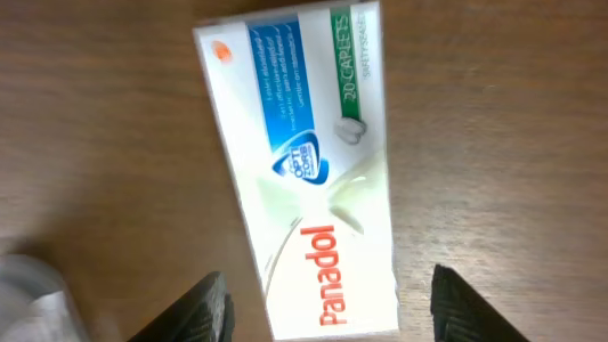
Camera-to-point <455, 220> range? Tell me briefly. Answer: Somewhere near 153 mm.
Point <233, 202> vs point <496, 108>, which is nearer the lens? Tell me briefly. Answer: Point <496, 108> is nearer.
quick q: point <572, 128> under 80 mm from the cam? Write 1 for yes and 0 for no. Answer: 0
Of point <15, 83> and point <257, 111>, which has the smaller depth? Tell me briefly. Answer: point <257, 111>
